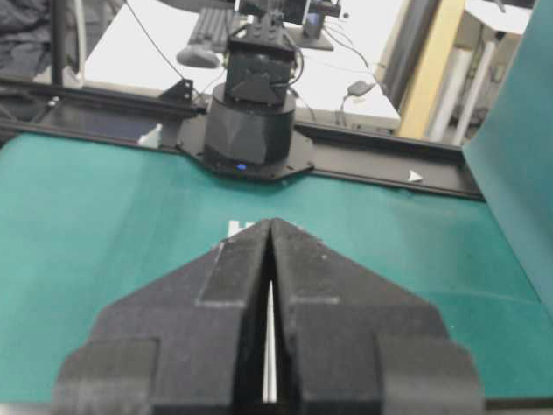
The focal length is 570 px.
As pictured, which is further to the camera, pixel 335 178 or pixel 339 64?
pixel 339 64

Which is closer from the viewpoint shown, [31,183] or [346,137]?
[31,183]

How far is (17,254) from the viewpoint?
0.578 meters

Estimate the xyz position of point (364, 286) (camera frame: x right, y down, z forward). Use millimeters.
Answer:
(15, 13, 94)

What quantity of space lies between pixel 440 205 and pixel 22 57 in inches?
53.33

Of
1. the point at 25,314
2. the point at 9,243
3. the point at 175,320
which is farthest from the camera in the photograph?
the point at 9,243

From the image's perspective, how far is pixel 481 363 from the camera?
0.553 m

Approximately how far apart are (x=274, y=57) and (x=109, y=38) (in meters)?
0.768

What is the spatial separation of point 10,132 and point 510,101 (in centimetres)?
68.3

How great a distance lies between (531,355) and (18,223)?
0.559m

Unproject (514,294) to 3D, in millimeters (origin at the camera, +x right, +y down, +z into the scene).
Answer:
(277, 101, 660)

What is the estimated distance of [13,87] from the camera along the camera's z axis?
0.894 m

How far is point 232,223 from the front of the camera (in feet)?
2.243

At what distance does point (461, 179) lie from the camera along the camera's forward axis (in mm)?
910

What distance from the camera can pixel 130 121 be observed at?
2.904ft

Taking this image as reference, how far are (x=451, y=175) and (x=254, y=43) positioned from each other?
434 mm

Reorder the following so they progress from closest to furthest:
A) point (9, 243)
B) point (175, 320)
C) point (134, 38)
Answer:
point (175, 320)
point (9, 243)
point (134, 38)

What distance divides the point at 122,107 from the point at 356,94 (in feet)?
1.720

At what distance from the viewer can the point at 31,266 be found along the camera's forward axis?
56.6cm

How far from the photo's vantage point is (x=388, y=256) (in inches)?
26.88

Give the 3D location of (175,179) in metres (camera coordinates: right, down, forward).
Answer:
(-0.134, -0.037, 0.754)

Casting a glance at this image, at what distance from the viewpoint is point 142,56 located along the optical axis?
1.220 meters
